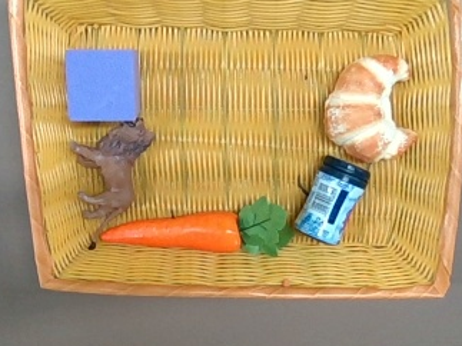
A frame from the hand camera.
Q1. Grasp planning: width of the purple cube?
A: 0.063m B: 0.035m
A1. A: 0.063m

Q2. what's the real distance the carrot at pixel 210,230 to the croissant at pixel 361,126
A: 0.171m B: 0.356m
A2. A: 0.171m

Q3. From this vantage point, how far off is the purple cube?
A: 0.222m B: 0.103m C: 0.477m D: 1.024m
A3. C: 0.477m

